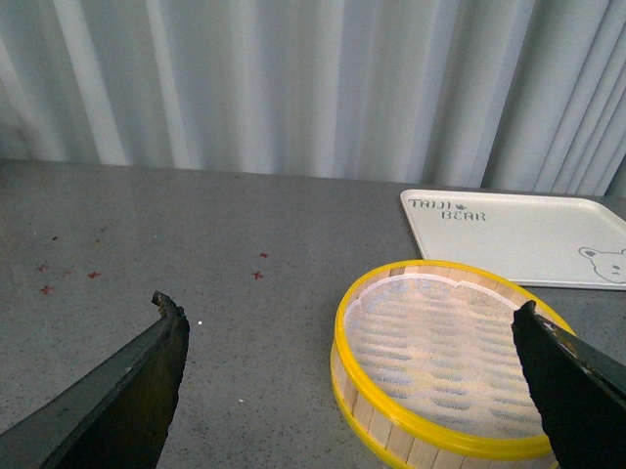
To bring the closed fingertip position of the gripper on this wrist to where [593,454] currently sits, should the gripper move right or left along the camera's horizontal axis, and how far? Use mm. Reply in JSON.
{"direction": "right", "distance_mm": 46}

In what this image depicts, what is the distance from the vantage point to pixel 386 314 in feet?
1.350

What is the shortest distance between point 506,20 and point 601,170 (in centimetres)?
34.7

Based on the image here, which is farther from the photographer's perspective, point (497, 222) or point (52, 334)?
point (497, 222)

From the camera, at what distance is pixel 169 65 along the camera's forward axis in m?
0.665

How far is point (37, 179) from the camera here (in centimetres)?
73.6

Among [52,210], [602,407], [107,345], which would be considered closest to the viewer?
[602,407]

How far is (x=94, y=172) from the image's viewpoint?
77.4 cm

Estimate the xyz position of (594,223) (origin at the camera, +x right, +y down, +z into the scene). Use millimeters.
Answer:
(486, -29, 666)

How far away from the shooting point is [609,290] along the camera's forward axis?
0.505 metres

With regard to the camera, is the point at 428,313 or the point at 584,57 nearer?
the point at 428,313

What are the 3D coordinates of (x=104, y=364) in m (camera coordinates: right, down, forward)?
(-0.040, 0.024, 0.075)

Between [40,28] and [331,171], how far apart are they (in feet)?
1.896

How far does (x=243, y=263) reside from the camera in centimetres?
52.0

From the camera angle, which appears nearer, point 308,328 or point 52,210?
point 308,328

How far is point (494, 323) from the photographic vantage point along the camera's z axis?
40.9 cm

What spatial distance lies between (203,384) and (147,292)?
0.159 meters

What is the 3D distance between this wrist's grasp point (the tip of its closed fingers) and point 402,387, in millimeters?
269

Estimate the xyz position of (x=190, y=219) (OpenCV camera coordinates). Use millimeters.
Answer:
(-194, -33, 619)

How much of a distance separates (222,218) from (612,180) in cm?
75.0

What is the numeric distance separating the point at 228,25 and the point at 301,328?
51.5 centimetres

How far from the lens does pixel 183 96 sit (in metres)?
0.703

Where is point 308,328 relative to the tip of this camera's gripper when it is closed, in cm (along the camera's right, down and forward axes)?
(-1.3, 7.4, 32.1)

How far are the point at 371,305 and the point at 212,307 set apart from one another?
0.179 m

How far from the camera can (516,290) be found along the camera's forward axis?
1.324ft

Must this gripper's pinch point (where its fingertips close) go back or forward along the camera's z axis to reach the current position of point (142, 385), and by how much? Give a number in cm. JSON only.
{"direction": "back", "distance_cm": 2.6}

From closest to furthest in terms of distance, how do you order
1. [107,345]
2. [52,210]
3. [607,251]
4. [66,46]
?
[107,345] → [607,251] → [52,210] → [66,46]
